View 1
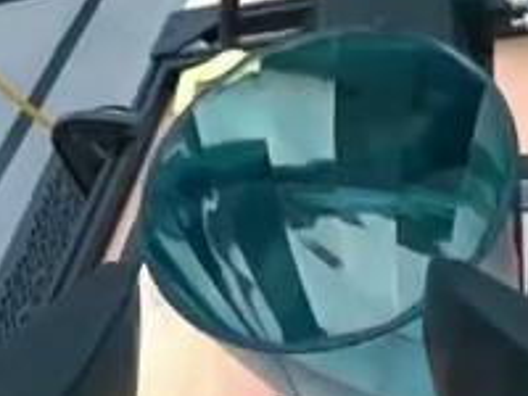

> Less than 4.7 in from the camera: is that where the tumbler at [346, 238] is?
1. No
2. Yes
1
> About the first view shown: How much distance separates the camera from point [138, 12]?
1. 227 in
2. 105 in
2
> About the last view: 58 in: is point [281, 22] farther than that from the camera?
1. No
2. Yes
1
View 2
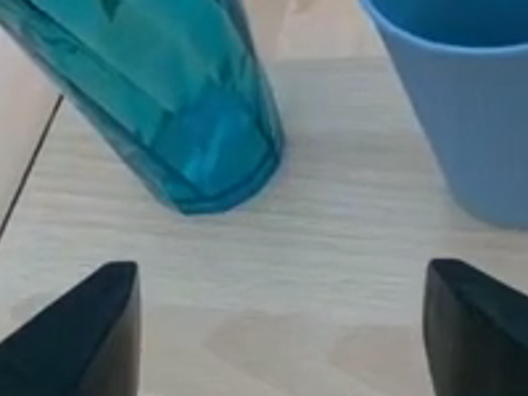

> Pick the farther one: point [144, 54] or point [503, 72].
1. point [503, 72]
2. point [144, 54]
2
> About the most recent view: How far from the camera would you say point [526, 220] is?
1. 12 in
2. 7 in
1
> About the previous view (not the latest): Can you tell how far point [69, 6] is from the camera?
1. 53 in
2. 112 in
2
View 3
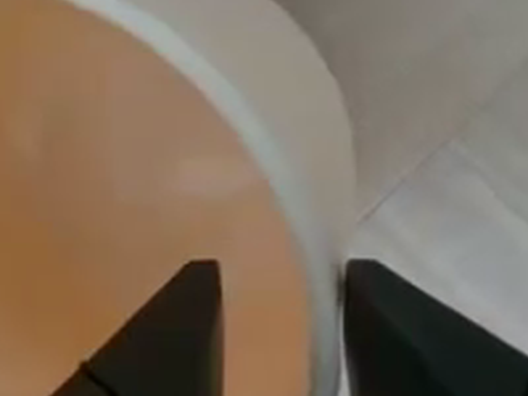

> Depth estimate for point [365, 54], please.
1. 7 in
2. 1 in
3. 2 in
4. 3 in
1
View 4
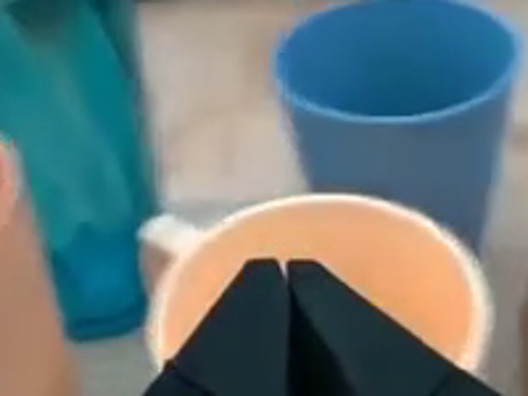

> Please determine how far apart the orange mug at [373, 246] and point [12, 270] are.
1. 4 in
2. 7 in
1
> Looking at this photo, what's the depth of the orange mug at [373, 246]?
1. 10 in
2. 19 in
1
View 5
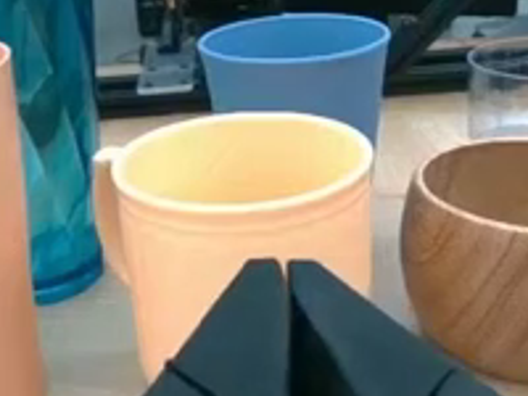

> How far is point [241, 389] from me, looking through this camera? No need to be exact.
3 in
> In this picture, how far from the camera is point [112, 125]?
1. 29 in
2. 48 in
1
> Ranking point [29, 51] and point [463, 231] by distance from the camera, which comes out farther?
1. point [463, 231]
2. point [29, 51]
2
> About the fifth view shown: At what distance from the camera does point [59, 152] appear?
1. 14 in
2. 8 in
1
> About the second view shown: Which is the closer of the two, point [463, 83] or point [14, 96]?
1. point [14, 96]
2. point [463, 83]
2
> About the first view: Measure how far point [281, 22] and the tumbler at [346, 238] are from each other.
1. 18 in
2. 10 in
1
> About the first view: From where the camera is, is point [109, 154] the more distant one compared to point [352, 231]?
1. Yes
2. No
1
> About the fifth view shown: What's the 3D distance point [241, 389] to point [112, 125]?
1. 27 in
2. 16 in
1
